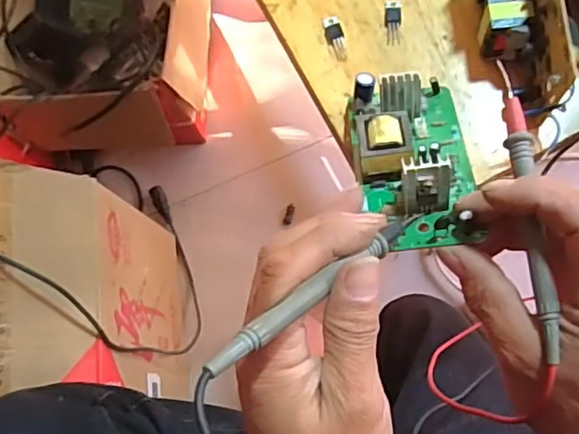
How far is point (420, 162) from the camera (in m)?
0.31
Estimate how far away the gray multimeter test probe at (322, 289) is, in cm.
25.7
